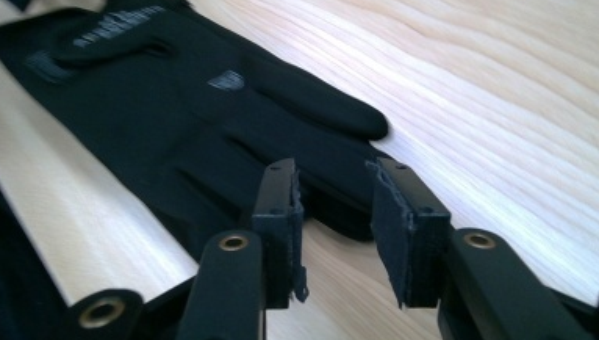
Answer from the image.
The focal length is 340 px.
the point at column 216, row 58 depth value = 0.186 meters
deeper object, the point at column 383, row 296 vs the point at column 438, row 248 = the point at column 383, row 296
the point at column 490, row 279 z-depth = 0.058 meters
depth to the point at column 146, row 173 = 0.162 meters
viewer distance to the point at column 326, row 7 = 0.211 meters
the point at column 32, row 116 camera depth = 0.215 meters
